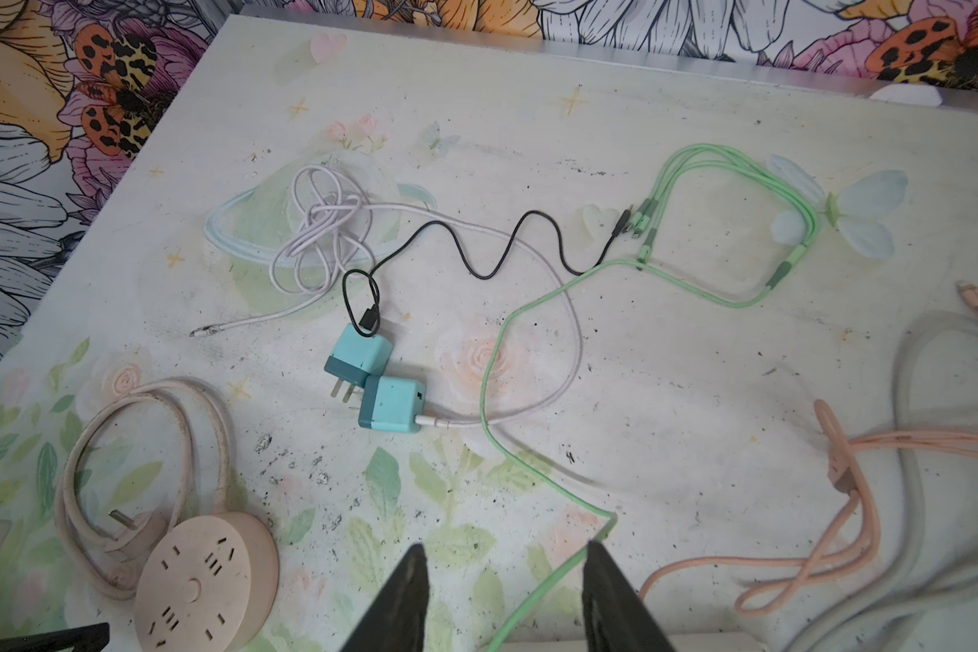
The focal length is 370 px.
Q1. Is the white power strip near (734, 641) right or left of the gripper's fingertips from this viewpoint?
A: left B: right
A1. B

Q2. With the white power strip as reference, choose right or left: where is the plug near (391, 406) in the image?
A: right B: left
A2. B

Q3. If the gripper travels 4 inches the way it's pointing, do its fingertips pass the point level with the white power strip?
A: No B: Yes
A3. B

